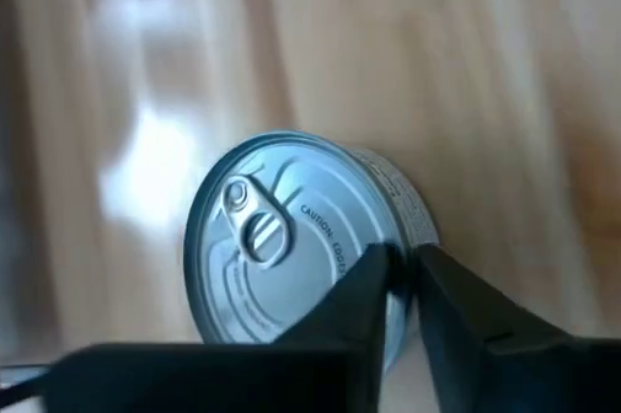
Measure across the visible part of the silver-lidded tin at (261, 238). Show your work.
Actual size ≈ 7.8 cm
Opposite edges: (186, 283), (389, 163)
Size in the image = sqrt((389 - 186)^2 + (283 - 163)^2) = 236 px
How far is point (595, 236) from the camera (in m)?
0.106
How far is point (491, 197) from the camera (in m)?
0.118
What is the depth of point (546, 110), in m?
0.110
